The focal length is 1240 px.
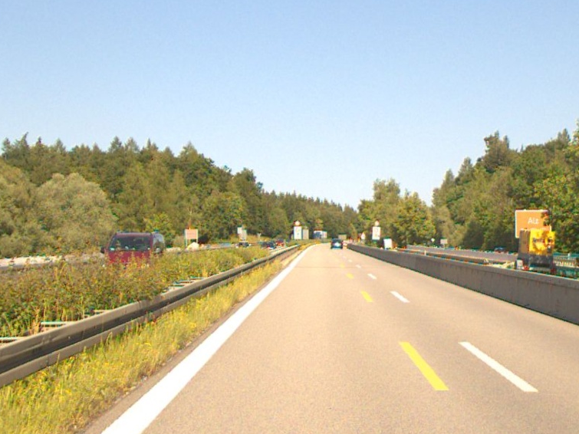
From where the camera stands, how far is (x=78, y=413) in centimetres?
1024

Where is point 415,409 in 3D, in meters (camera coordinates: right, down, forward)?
(1.13, 1.65, 11.09)

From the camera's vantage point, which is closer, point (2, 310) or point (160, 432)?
point (160, 432)

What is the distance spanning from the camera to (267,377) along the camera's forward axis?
1376cm

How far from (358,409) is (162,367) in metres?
4.04

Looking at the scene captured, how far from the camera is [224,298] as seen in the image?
83.8ft

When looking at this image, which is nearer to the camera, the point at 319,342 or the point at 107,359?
the point at 107,359

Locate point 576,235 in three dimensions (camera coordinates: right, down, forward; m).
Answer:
(13.12, 0.79, 56.14)

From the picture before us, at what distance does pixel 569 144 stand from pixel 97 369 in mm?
36375

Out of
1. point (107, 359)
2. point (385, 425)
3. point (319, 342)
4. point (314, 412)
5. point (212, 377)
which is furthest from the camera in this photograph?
point (319, 342)

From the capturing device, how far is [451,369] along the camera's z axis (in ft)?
47.5

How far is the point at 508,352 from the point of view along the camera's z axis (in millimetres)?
16728

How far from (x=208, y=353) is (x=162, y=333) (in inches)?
31.6

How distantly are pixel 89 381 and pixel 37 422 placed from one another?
1805mm

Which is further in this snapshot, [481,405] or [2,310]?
[2,310]

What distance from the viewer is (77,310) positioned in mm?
13851

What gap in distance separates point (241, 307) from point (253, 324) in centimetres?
500

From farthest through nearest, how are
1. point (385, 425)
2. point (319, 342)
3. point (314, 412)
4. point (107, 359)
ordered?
point (319, 342) > point (107, 359) > point (314, 412) > point (385, 425)

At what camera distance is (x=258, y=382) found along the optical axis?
43.2 ft

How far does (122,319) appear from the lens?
14459 mm

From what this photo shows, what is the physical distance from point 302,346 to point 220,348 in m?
1.18

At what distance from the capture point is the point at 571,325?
2144 cm

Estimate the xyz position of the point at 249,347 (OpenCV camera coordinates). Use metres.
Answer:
(-0.55, 1.74, 17.31)
